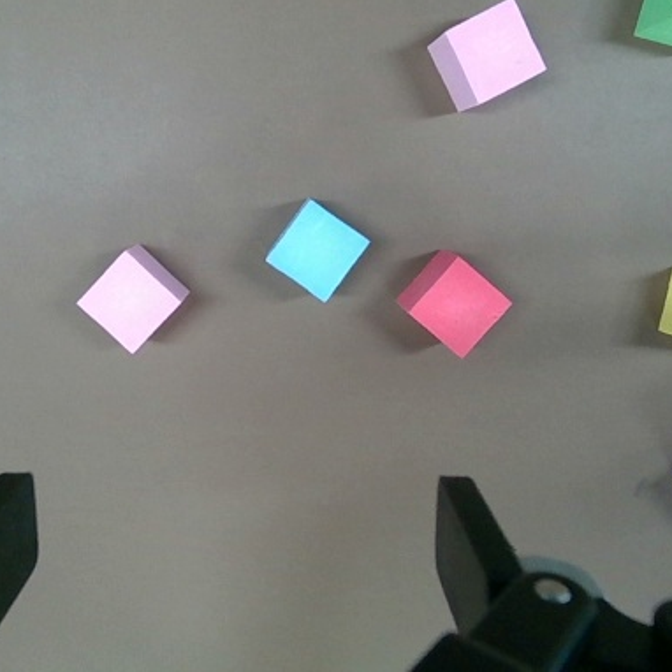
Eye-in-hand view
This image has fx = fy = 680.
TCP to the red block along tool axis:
0.39 metres.
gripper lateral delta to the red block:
Right: 0.15 metres.
